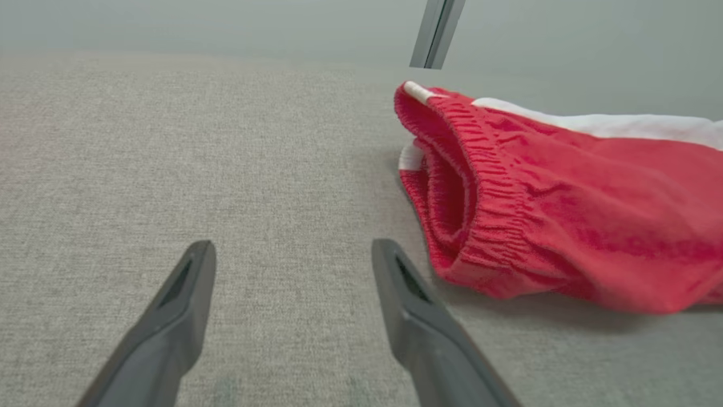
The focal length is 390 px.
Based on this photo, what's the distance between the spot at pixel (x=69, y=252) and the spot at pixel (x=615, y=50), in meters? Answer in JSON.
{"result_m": 0.930}
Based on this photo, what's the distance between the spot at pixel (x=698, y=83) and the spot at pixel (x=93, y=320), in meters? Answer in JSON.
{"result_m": 1.120}
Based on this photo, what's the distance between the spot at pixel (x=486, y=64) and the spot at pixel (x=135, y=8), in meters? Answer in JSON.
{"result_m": 0.610}
